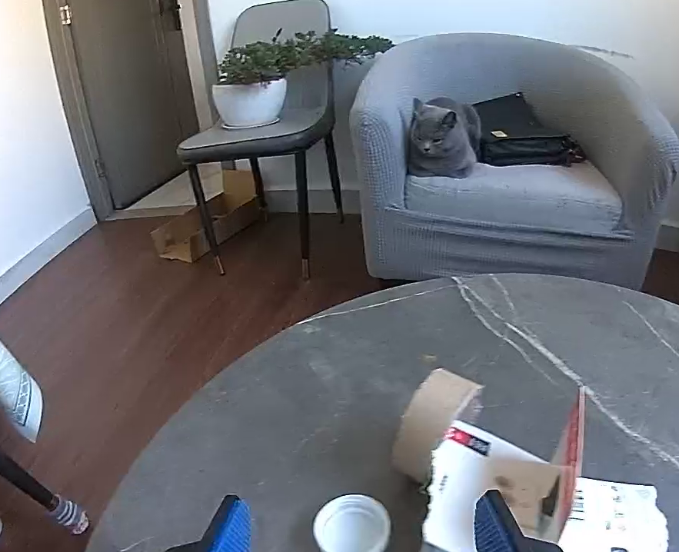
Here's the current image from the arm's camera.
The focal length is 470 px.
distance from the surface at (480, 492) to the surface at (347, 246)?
Around 138.3 centimetres
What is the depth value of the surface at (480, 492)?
Around 16.7 centimetres
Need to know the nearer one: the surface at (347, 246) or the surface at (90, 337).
The surface at (90, 337)
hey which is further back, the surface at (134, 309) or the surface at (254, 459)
The surface at (134, 309)
